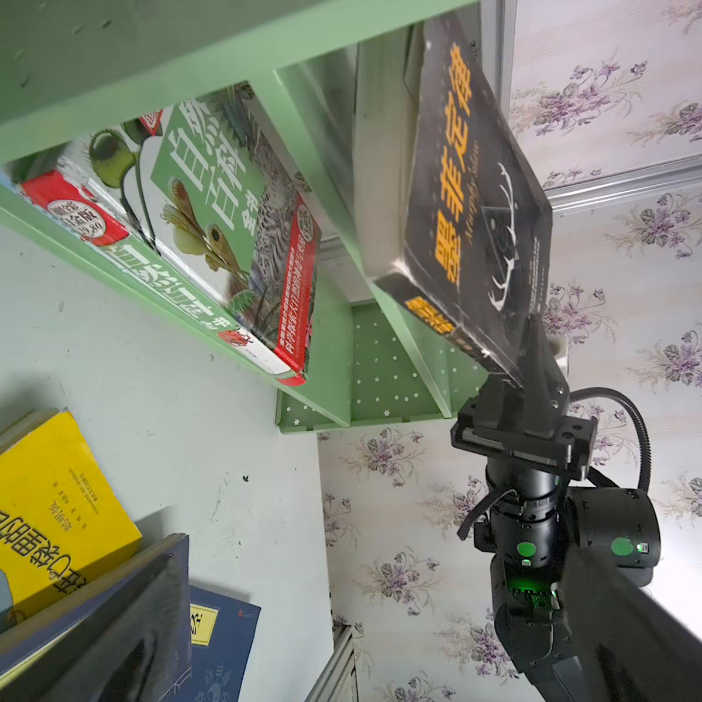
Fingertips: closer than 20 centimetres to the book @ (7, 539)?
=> No
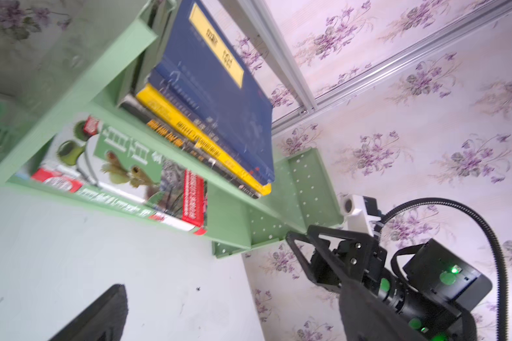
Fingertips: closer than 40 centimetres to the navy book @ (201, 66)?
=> Yes
